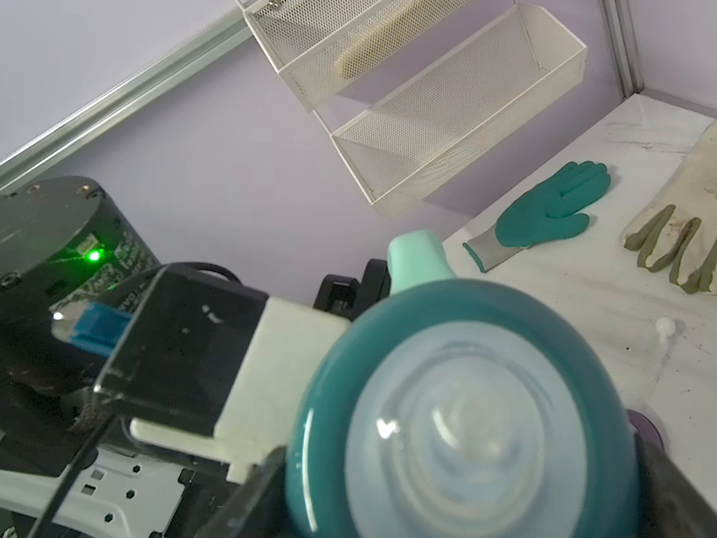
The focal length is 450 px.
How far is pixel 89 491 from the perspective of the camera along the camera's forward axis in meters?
0.440

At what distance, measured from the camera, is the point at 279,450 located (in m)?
0.102

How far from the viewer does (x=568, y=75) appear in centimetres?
50.7

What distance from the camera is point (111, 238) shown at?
6.71 inches

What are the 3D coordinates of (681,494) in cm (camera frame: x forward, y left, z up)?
(7.1, -5.5, -3.6)

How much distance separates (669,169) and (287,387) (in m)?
0.623

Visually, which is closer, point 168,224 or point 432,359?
point 432,359

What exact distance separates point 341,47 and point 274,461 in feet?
1.399

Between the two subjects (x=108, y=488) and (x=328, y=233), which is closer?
(x=108, y=488)

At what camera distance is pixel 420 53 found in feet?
1.932

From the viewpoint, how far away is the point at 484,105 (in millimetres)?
623

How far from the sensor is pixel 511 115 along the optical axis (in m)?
0.515

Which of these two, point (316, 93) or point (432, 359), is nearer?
point (432, 359)

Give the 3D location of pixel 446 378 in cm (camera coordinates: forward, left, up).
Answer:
(7.8, -1.6, -1.7)

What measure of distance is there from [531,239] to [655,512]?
55.0 centimetres

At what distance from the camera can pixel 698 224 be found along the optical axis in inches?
17.60

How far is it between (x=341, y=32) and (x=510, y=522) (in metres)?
0.432
